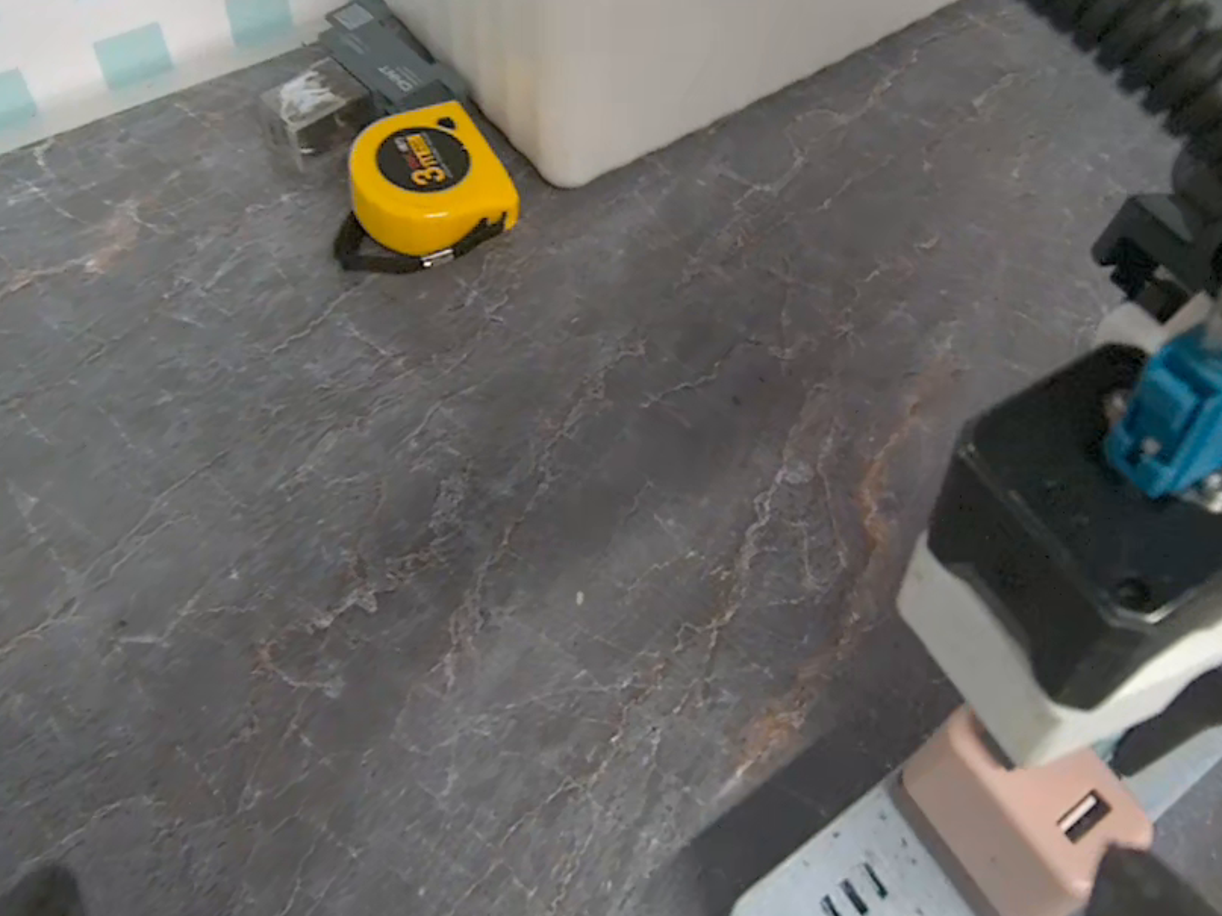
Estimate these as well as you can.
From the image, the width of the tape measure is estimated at 57 millimetres.
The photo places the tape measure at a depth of 363 millimetres.
